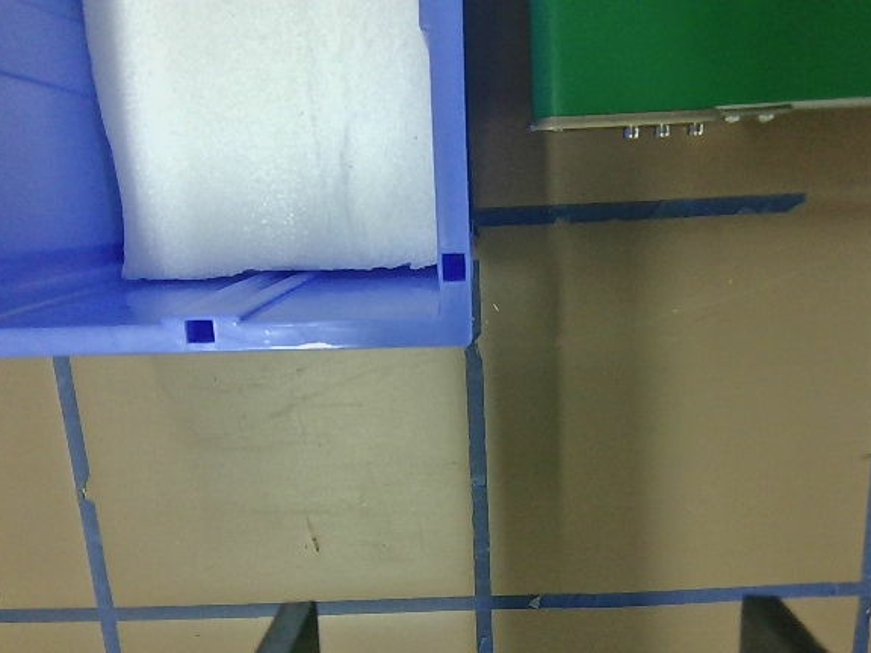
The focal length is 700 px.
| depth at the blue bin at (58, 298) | 31 centimetres |
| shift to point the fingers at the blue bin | left by 20 centimetres / up by 7 centimetres |
